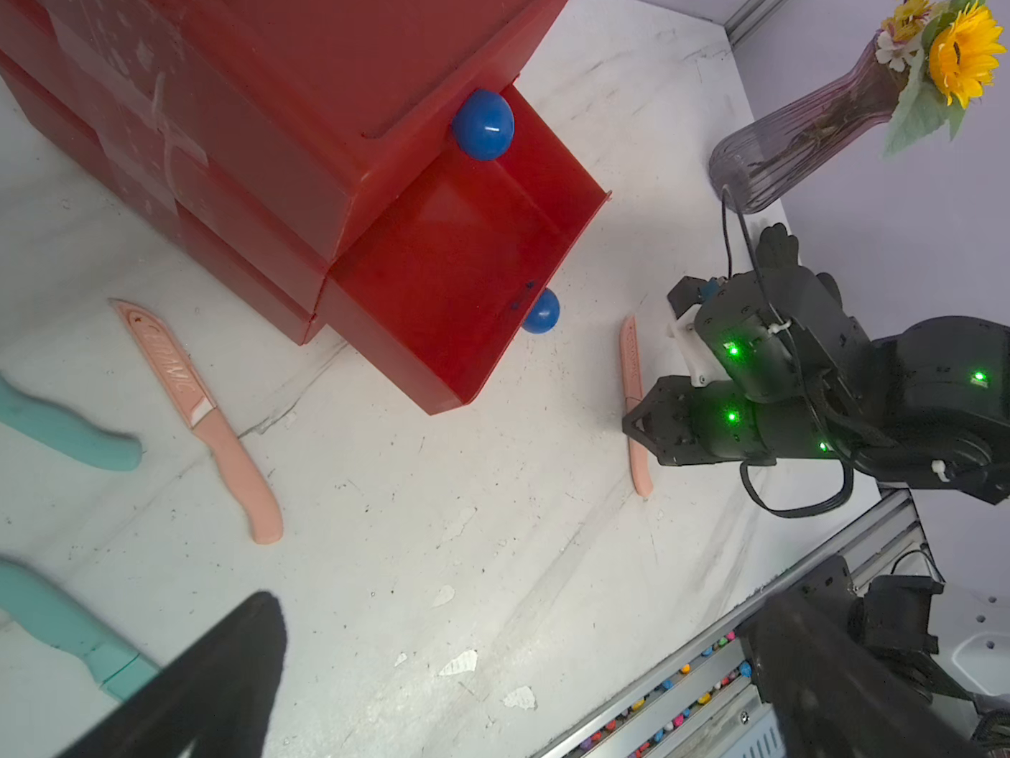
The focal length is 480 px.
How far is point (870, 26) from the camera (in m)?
0.654
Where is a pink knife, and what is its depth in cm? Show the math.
Pixel: (168, 359)
Edge pixels: (137, 307), (277, 540)
Span in the image = √((277 - 137)² + (540 - 307)²) = 272 px
True span ≈ 16.5 cm
Depth = focal length × true span / span in the image = 480 × 16.5 / 272 = 29.1 cm
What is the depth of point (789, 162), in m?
0.592
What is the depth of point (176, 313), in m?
0.318
